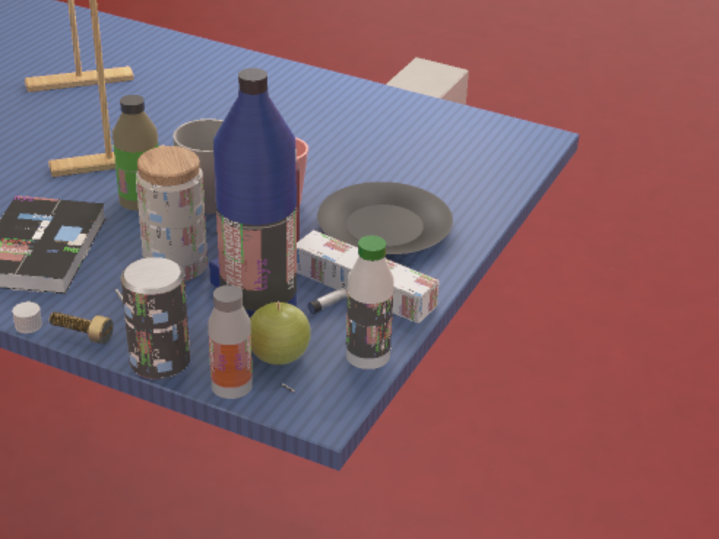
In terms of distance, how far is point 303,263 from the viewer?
1.525 metres

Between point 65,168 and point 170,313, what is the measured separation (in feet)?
1.560

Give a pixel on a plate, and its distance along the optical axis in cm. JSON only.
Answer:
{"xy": [386, 215], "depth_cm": 164.9}

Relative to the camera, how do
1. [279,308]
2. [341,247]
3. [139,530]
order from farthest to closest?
[139,530], [341,247], [279,308]

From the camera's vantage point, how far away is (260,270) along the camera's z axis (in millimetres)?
1378

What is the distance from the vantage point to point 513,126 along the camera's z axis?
1875 millimetres

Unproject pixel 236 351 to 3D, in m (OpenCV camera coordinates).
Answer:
(-0.129, 0.086, 1.308)

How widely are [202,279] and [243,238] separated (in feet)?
0.613

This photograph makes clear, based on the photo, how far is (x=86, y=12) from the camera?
7.103ft

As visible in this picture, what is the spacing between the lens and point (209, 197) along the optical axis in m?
1.634

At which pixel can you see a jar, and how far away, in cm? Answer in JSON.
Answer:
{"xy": [173, 208], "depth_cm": 144.9}

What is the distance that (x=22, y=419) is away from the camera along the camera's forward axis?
8.608 ft

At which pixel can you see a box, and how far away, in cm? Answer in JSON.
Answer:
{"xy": [341, 256], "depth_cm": 150.3}

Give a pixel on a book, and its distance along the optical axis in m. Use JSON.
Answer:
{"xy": [37, 246], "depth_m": 1.534}

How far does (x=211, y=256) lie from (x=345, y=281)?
18.5 centimetres

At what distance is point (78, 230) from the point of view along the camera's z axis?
5.137ft

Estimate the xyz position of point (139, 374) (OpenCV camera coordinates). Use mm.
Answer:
(-239, 115, 1365)

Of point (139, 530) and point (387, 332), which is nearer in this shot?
point (387, 332)

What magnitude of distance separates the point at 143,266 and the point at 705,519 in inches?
59.49

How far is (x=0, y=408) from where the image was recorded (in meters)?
2.652
